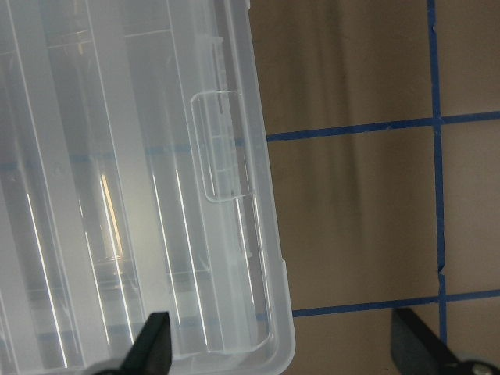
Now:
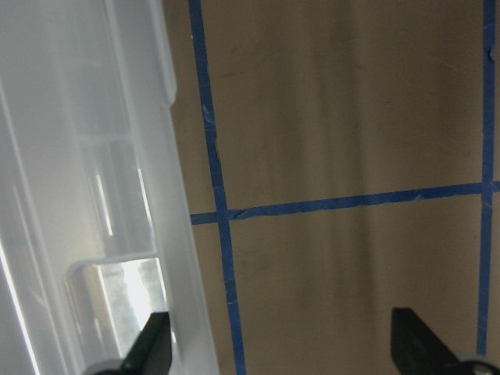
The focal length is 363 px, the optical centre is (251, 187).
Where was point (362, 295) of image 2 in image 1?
[350, 201]
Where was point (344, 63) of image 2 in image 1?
[334, 34]
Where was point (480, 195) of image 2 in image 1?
[432, 127]
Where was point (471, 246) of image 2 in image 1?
[428, 164]
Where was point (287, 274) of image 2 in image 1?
[296, 184]
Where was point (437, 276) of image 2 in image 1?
[404, 187]
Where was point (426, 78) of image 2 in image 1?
[390, 44]
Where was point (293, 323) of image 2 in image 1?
[300, 222]
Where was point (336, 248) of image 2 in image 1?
[331, 165]
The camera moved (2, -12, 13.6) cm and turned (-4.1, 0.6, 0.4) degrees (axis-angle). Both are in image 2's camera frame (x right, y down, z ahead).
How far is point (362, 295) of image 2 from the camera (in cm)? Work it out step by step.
Match in image 1: (350, 201)
Lens distortion: small
Corrected for the turn = (350, 201) rotated by (4.1, -0.6, -0.4) degrees = (346, 174)
Parallax in y = 174 - 295 = -121 px
Pixels from centre = 174 - 187 = -13 px
Depth = (focal length * move down - pixels from centre * move ahead) / parallax = (363 * (-12) - (-13) * 13.6) / (-121) = (-4356 - (-176.8)) / (-121) = -4179.2 / (-121) = 34.5 cm
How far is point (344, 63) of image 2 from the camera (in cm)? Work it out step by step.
Match in image 1: (334, 34)
Lens distortion: small
Corrected for the turn = (334, 34) rotated by (4.1, -0.6, -0.4) degrees = (332, 2)
Parallax in y = 2 - 63 = -61 px
Pixels from centre = 2 - 187 = -185 px
Depth = (focal length * move down - pixels from centre * move ahead) / parallax = (363 * (-12) - (-185) * 13.6) / (-61) = (-4356 - (-2516)) / (-61) = -1840 / (-61) = 30.2 cm
